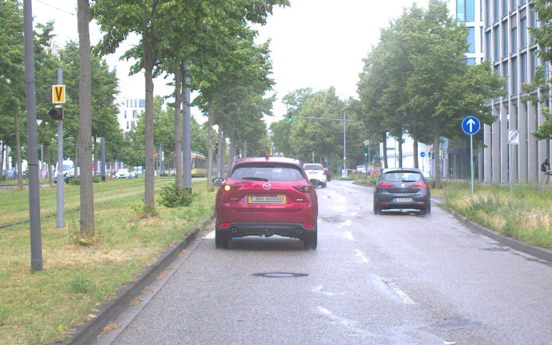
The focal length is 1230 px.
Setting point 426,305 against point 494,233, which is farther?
point 494,233

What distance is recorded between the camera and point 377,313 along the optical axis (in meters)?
12.8

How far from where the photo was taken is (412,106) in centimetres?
7659

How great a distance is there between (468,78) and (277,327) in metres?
55.7

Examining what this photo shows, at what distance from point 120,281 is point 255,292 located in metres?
1.72

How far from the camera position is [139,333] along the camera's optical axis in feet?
36.6

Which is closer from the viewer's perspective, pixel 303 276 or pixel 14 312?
pixel 14 312

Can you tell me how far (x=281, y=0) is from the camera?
30.3 meters

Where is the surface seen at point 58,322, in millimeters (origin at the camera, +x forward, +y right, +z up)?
(10496, -1856, -1278)

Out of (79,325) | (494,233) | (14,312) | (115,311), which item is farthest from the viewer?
(494,233)

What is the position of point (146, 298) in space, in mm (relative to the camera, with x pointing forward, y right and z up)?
(13688, -1443, -1396)

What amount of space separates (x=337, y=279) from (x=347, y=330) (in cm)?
498

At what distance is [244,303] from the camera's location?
13.6 meters

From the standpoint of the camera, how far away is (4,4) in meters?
58.7

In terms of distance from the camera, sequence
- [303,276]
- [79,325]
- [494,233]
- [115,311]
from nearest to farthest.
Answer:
[79,325] → [115,311] → [303,276] → [494,233]

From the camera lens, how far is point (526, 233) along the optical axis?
2415 centimetres

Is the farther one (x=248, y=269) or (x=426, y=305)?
(x=248, y=269)

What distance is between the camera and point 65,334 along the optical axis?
9731 mm

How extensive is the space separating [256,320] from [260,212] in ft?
28.5

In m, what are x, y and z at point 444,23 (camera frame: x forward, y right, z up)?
(68.48, 9.37, 8.24)

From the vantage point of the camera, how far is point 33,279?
14755mm

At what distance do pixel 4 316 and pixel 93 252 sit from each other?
8001 mm

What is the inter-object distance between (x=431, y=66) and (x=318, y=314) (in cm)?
5528
